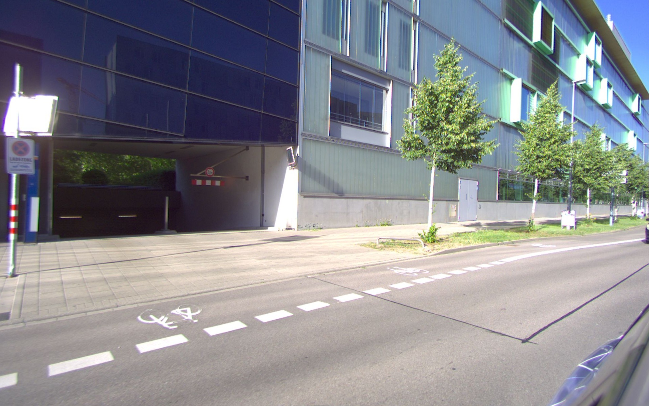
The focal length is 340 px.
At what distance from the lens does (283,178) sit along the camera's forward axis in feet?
44.9

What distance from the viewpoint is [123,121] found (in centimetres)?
947

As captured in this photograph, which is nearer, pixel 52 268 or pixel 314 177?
pixel 52 268

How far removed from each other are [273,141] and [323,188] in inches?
121

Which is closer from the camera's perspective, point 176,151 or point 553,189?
point 176,151

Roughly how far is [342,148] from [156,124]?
7.77 m

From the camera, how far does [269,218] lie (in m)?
14.6

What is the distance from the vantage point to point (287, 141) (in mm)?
13027

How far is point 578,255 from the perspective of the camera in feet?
33.3

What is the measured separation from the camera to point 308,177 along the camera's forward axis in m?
13.9

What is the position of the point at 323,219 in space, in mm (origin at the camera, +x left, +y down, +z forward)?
(-145, 805, 14223)

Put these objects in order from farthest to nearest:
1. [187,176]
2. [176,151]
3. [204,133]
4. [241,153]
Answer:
[187,176], [176,151], [241,153], [204,133]

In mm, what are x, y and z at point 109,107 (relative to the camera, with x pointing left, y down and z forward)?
(5809, -2419, 9257)

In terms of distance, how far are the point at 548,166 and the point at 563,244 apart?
4854 millimetres

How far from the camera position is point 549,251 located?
431 inches

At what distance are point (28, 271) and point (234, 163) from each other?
38.8 feet

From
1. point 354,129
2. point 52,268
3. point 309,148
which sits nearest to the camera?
point 52,268

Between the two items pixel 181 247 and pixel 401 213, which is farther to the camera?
pixel 401 213

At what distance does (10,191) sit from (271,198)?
27.2 ft

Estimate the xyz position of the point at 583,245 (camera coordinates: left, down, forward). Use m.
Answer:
(-9.90, 1.68, 12.62)

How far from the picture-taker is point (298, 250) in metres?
9.20

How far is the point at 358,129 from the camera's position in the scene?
15701 millimetres

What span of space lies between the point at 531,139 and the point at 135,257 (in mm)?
17830
